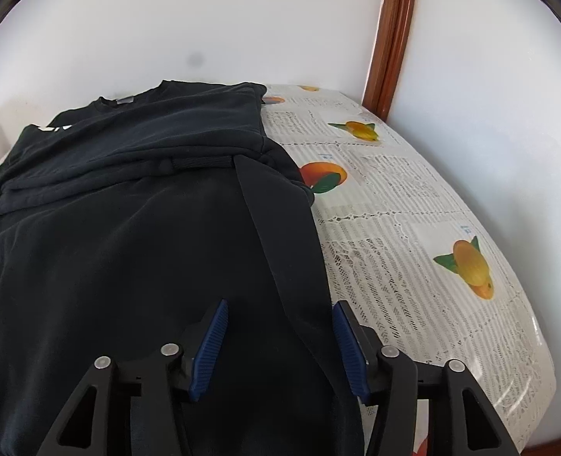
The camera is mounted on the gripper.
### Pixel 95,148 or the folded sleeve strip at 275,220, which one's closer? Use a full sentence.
From the camera's viewpoint, the closer of the folded sleeve strip at 275,220 and pixel 95,148 is the folded sleeve strip at 275,220.

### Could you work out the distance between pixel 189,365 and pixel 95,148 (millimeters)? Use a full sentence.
The Euclidean distance from pixel 189,365 to pixel 95,148 measures 276 millimeters.

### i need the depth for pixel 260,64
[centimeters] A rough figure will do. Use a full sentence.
The estimated depth of pixel 260,64 from the camera is 42 centimeters.

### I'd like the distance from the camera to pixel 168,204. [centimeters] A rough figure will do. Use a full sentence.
Pixel 168,204 appears at a camera distance of 15 centimeters.

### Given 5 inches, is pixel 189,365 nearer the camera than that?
Yes.

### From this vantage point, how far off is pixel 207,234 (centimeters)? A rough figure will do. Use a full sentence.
Pixel 207,234 sits 14 centimeters from the camera.

